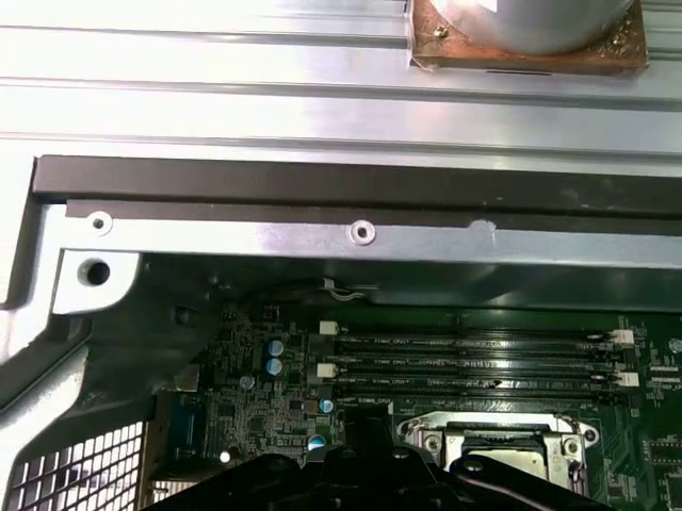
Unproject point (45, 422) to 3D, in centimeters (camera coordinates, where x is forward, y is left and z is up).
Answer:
(8.5, 6.0, -3.3)

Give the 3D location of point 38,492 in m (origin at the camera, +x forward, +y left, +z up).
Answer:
(0.117, 0.084, -0.065)

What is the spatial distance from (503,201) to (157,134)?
0.787 feet

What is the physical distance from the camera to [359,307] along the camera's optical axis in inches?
8.89

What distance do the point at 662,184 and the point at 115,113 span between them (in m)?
0.285

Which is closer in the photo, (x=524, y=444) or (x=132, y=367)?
(x=132, y=367)

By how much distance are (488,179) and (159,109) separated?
0.807 ft

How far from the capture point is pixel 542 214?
0.269 feet

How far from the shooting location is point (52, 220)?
0.080m

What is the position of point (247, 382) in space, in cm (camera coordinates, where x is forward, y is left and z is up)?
(21.8, 4.7, -6.3)

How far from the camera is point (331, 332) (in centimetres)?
20.7

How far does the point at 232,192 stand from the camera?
81 millimetres

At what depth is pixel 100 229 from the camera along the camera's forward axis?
0.260 ft

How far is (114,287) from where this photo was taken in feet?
0.260

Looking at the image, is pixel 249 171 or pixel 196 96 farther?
pixel 196 96

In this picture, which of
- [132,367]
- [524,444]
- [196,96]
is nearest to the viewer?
[132,367]

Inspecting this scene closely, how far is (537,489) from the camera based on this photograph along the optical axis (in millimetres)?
97

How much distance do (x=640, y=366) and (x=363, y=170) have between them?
0.224 m

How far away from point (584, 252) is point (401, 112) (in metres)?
0.218

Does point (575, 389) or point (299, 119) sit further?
point (299, 119)

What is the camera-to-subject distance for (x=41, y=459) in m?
0.117

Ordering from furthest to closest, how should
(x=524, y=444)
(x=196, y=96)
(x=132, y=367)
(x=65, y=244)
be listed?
(x=196, y=96)
(x=524, y=444)
(x=132, y=367)
(x=65, y=244)

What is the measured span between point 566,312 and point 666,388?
0.066 metres
